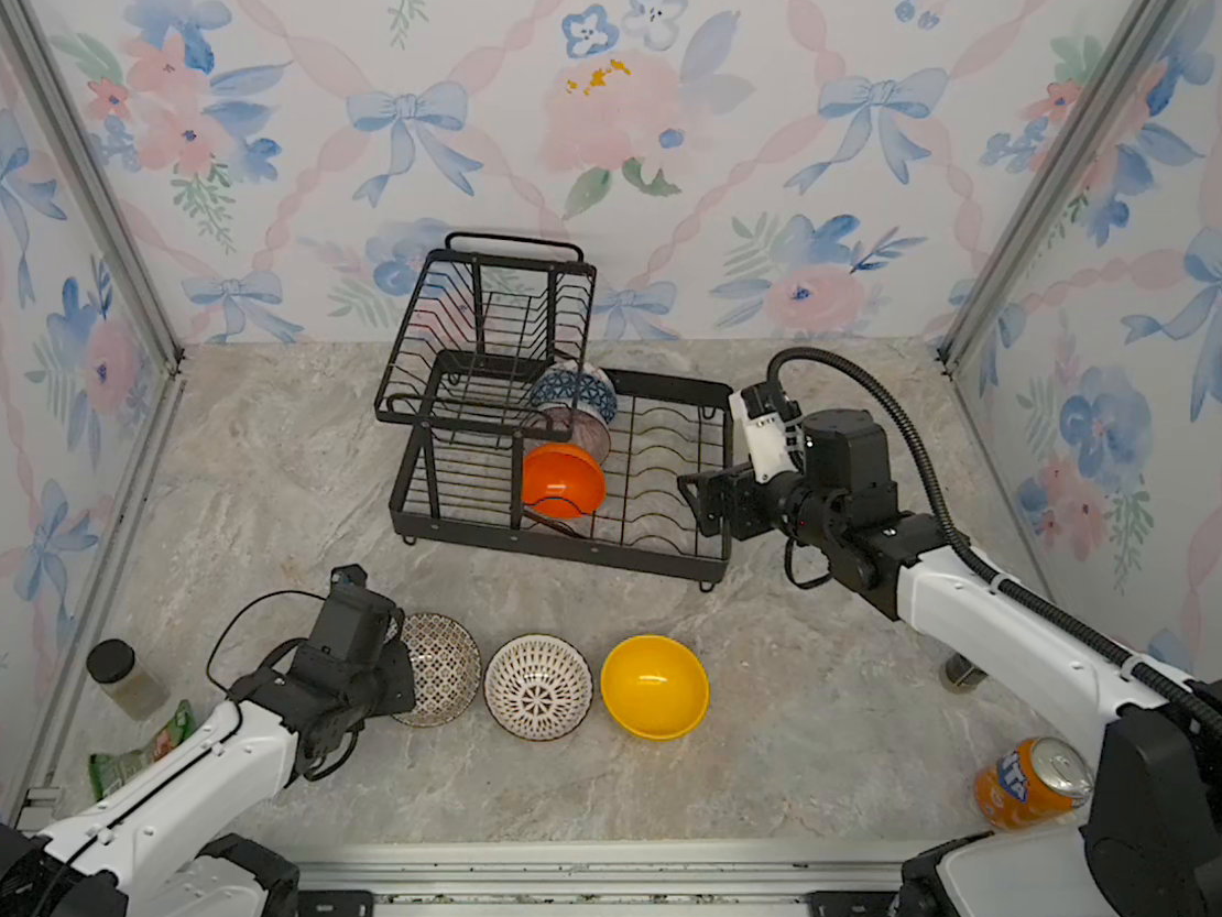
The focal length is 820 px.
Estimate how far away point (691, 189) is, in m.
1.068
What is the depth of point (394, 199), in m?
1.068
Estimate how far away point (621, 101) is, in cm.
97.5
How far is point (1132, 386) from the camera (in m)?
0.922
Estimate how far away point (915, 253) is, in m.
1.142
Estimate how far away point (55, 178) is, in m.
0.983
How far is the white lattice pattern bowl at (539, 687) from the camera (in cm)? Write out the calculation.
Actual size: about 11.2 cm
Opposite edges: (539, 632), (539, 742)
Apparent size = 742 - 632 = 110 px
Distance from the camera = focal length * actual size / apparent size = 820 * 11.2 / 110 = 83.5 cm
